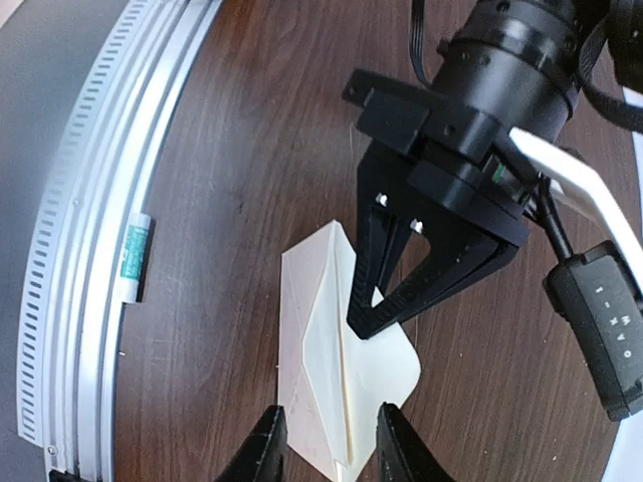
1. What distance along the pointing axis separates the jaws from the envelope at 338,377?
~56 millimeters
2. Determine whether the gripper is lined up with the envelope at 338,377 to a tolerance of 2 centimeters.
no
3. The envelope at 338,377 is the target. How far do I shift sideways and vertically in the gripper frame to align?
4 millimeters right, then 39 millimeters down
